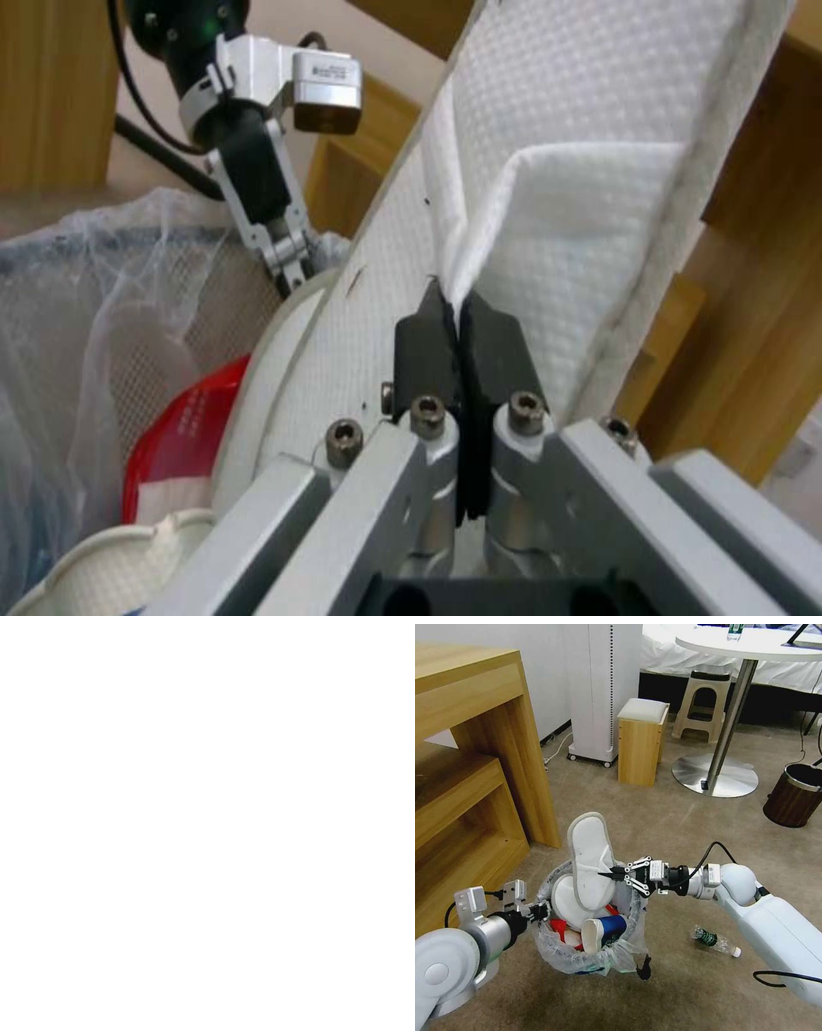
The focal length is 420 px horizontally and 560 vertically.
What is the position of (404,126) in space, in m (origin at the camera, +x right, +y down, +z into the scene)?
(-0.012, -0.207, 0.625)

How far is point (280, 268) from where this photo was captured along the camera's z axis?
0.250m

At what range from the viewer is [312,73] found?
280mm

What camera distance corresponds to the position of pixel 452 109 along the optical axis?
0.575ft

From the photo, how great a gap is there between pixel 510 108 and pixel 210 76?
17.0 centimetres

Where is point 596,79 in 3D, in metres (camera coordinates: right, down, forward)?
(0.059, -0.056, 0.133)

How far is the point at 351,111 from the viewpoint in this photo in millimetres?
291

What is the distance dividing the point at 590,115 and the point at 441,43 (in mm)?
806

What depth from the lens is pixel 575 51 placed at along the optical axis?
0.143m

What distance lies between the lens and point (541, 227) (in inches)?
5.34

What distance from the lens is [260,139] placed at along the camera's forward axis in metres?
0.230

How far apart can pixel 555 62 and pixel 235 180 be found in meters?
0.173

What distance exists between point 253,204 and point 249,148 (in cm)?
2.4

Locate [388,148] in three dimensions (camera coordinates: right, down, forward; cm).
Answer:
(-3.6, -18.5, 63.6)

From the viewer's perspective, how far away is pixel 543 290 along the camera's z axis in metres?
0.133

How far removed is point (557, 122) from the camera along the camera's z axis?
0.141 meters
